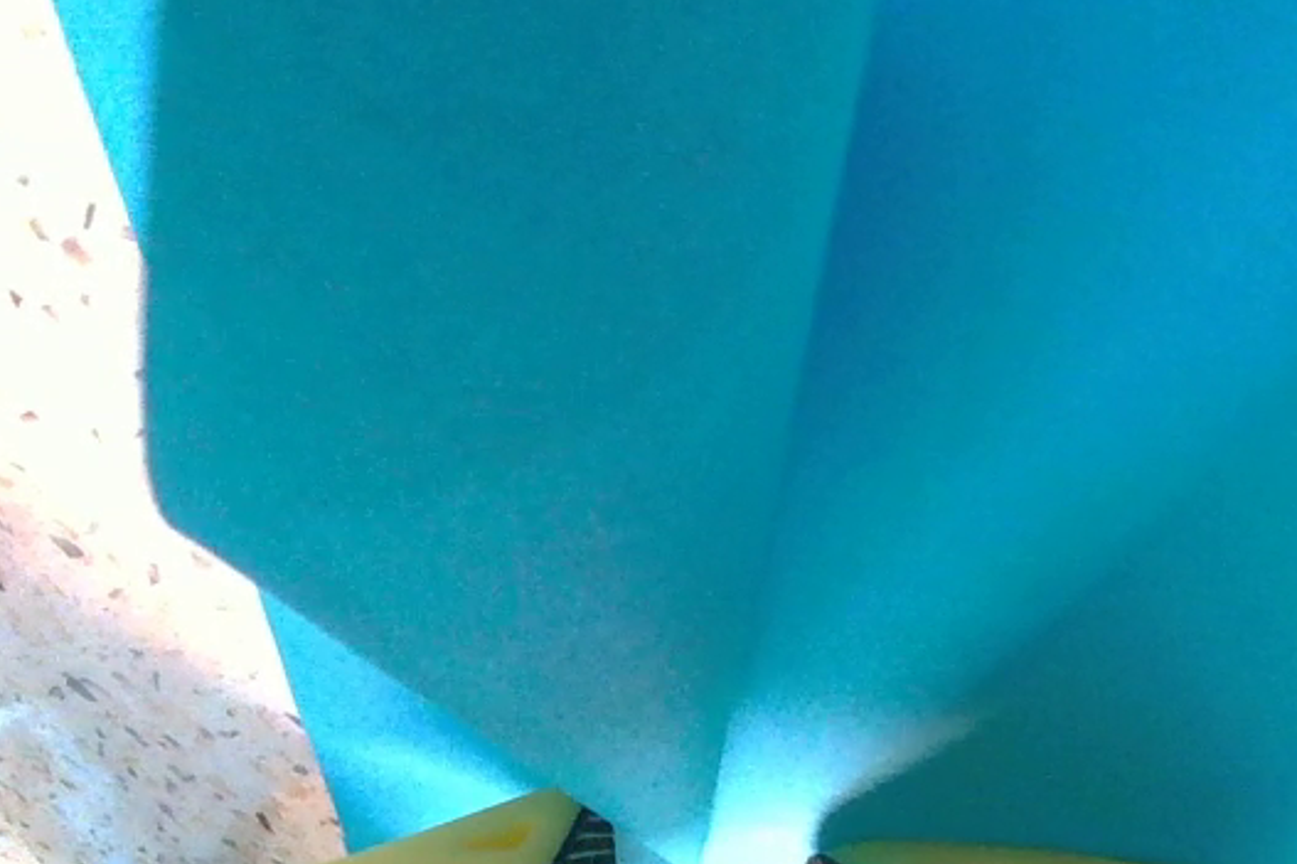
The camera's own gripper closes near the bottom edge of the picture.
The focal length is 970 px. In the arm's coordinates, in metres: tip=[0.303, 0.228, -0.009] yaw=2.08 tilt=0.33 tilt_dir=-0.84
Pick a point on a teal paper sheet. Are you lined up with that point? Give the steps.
Teal paper sheet: pixel (983, 444)
Going straight down, the gripper lands at: (746, 835)
Error right in the picture ≈ 0.017 m
Error up in the picture ≈ 0.049 m
Picture right, in the arm's axes = (cos(yaw), sin(yaw)) = (cos(2.08), sin(2.08)) = (-0.487, 0.873)
Picture up, in the arm's axes = (-sin(yaw), cos(yaw)) = (-0.873, -0.487)
Move = error right * picture right + error up * picture up = 0.017 * (-0.487, 0.873) + 0.049 * (-0.873, -0.487) = (-0.051, -0.009) m
New position = tip + move = (0.303, 0.228) + (-0.051, -0.009) = (0.252, 0.219) m
Length of the move = sqrt((-0.051)^2 + (-0.009)^2) = 0.052 m
Lined up (within 0.02 m)? 0.052 >= 0.02, so no
